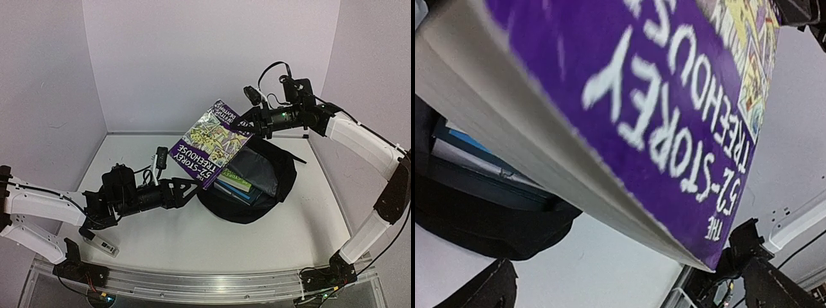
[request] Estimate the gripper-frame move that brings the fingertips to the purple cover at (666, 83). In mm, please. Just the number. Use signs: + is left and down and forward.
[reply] -7, -69, -3
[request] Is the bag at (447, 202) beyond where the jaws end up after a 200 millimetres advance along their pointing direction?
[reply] No
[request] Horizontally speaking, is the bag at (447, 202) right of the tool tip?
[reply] No
